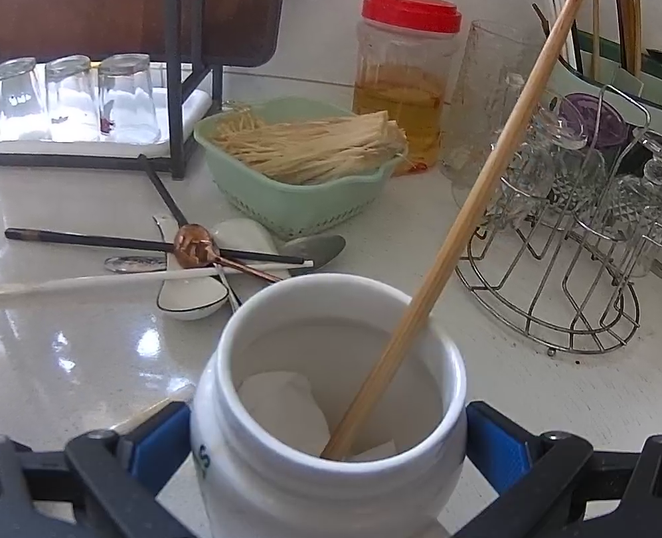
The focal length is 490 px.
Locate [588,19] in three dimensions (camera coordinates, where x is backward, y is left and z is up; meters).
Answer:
(-0.422, -0.274, 0.268)

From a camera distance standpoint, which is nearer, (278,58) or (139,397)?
(139,397)

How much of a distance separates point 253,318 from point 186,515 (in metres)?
0.132

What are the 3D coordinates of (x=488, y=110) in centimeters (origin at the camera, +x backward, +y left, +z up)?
(-41.8, -14.4, 14.6)

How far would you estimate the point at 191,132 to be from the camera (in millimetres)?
437

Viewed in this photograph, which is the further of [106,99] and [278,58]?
[278,58]

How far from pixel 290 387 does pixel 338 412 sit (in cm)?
1.8

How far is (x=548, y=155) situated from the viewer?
32.4cm

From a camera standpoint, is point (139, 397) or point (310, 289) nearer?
point (310, 289)

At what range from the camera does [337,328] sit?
5.65 inches

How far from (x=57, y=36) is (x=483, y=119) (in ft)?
1.437

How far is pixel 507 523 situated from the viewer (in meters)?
0.060

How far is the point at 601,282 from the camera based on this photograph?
0.371 meters

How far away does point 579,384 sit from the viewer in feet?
0.948

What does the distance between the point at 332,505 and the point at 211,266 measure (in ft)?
0.780

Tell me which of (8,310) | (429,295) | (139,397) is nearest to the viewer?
(429,295)

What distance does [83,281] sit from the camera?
0.302 metres

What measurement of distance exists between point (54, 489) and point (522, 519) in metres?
0.081

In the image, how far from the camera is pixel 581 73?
38.1 cm

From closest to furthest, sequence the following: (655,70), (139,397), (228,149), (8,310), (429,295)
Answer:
(429,295) → (139,397) → (8,310) → (228,149) → (655,70)

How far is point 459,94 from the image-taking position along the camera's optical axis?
0.445 m

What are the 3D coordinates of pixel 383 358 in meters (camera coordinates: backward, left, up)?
(-0.131, -0.014, -0.024)

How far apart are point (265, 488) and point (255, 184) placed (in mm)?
248
